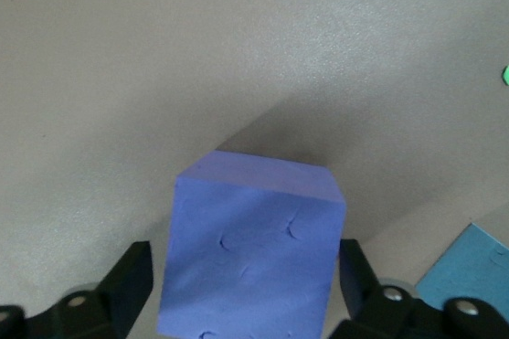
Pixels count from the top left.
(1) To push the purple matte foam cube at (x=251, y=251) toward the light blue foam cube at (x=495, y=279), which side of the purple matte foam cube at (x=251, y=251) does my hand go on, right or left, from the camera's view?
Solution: left
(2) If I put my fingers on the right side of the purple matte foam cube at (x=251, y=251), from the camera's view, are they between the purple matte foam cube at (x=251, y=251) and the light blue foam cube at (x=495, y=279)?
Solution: yes
